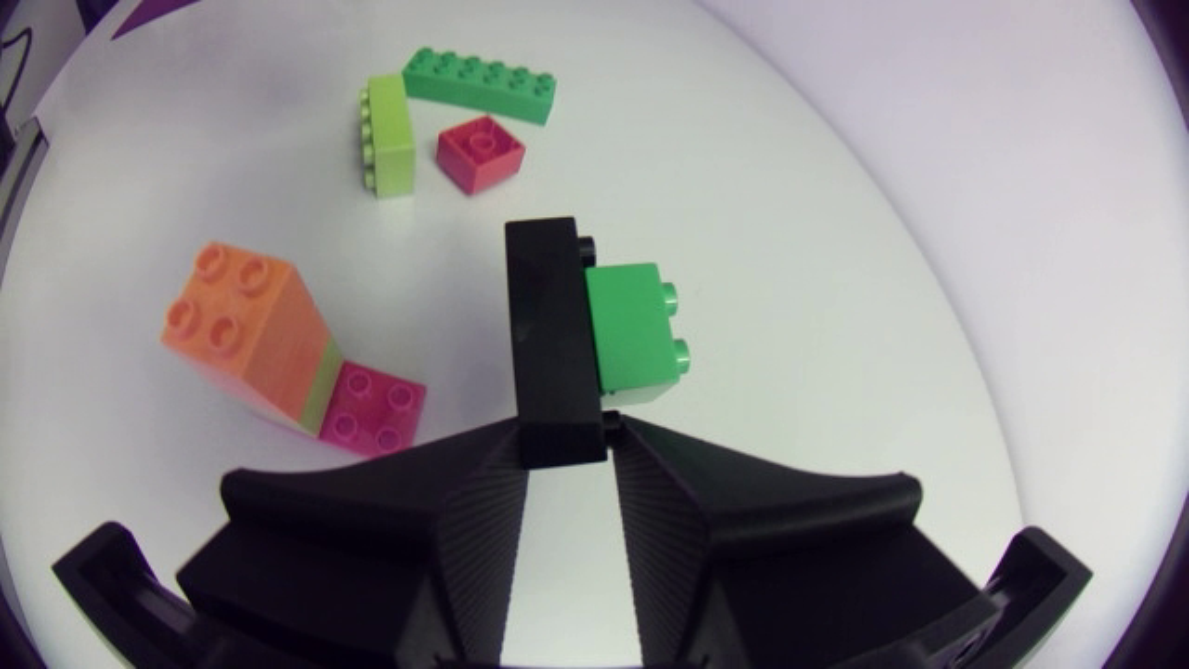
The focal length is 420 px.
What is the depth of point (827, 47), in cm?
42.6
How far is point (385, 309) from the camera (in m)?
0.160
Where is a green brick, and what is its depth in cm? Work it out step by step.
Position in the image: (636, 335)
Opposite edges: (629, 264), (648, 387)
Size in pixels = sqrt((648 - 629)**2 + (387 - 264)**2) = 124 px
True size ~ 3.6 cm
Depth = focal length * true size / size in pixels = 420 * 3.6 / 124 = 12.2 cm
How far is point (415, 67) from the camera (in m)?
0.207
